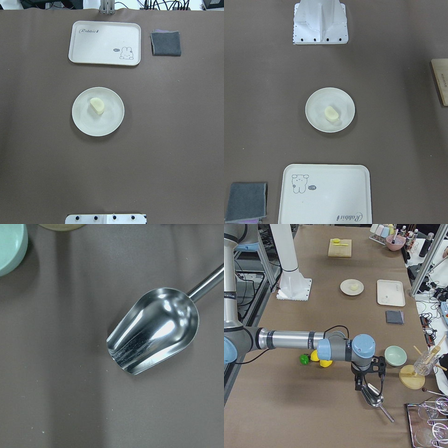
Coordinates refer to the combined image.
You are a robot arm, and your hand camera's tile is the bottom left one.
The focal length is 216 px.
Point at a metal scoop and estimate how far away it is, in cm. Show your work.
Position in the image: (155, 335)
Edge pixels: (119, 366), (220, 265)
Span in the image = sqrt((220 - 119)**2 + (366 - 265)**2) = 143 px
True span ~ 21.0 cm
Distance = focal length * true span / span in the image = 216 * 21.0 / 143 = 31.7 cm
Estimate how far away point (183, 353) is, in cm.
34.7
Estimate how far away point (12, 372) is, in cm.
35.4
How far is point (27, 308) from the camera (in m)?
0.357
